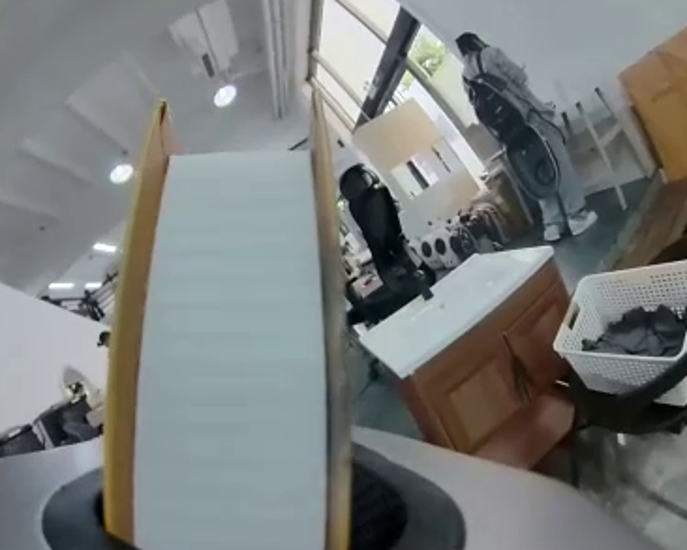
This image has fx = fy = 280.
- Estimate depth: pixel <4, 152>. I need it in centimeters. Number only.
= 78.7
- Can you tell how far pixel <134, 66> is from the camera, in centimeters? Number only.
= 329.4
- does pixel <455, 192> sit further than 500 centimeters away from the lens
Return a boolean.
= false
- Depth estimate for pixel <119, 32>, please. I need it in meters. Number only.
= 0.928
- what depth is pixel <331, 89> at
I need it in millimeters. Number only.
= 5645
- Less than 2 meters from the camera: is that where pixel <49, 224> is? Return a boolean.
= false
